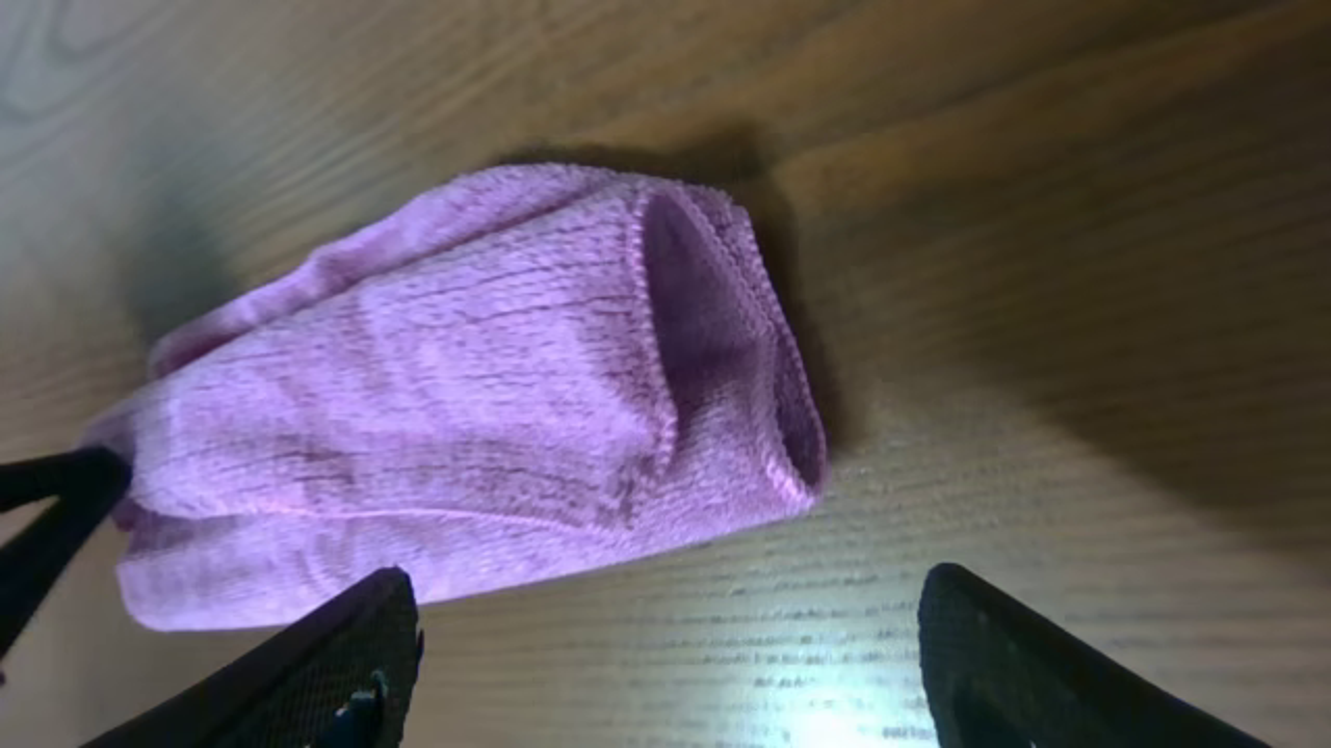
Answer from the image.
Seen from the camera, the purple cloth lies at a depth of 18 centimeters.
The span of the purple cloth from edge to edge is 12 centimeters.
